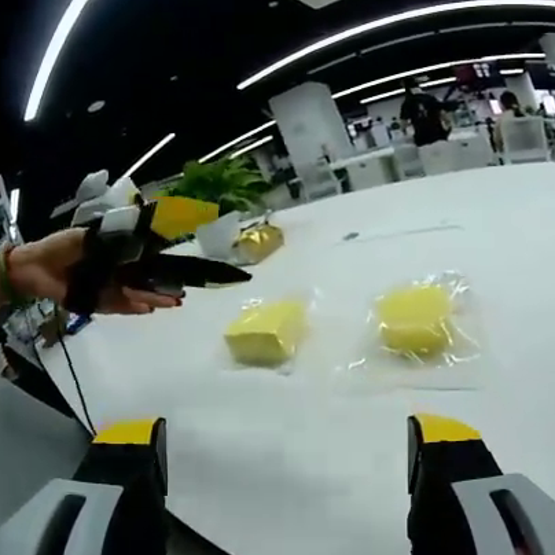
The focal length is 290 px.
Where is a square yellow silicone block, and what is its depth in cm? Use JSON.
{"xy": [264, 338], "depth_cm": 32.9}
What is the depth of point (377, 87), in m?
4.463
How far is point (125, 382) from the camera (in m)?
0.429
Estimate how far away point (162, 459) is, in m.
0.086
